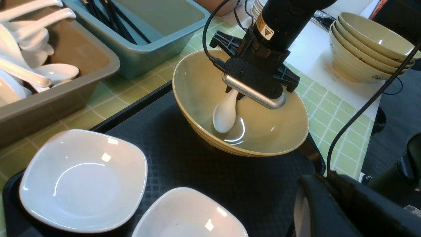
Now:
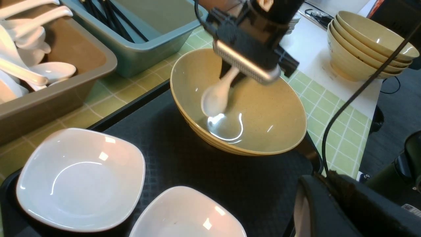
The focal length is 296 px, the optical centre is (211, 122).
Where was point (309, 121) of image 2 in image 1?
[311, 122]
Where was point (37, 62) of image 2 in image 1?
[40, 64]
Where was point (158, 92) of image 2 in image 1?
[160, 94]
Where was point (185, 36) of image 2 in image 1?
[187, 37]
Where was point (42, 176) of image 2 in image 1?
[45, 177]
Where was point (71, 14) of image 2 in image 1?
[74, 16]
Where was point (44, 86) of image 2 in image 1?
[47, 87]
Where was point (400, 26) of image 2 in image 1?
[402, 27]
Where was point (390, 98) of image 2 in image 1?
[393, 99]
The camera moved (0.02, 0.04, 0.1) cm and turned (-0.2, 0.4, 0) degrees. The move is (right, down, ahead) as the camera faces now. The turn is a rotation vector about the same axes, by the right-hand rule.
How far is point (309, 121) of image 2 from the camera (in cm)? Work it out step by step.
Same point in image 1: (311, 122)
Lens distortion: small
Corrected for the turn = (311, 122) rotated by (0.2, -0.4, 0) degrees = (309, 121)
Shift in x = 309 - 309 = 0 px, too small to triangulate
Estimated depth ≈ 61.7 cm
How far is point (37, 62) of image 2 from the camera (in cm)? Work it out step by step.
Same point in image 1: (40, 64)
Lens distortion: small
Corrected for the turn = (40, 64) rotated by (0.2, -0.4, 0) degrees = (37, 63)
Shift in y = 63 - 62 = 1 px, too small to triangulate
Estimated depth ≈ 43.8 cm
